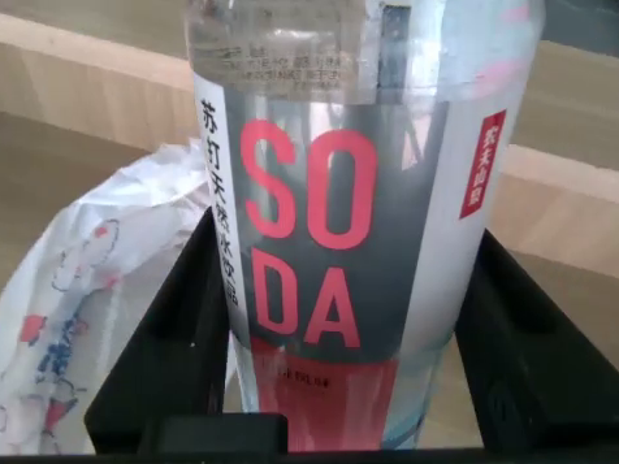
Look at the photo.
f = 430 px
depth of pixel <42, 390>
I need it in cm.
38.0
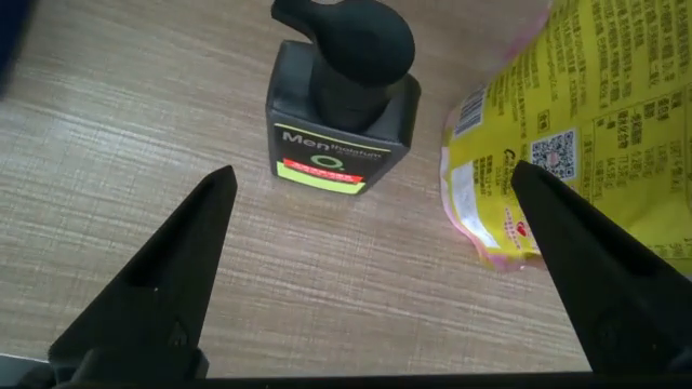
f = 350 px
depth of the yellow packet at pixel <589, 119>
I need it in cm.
16.6
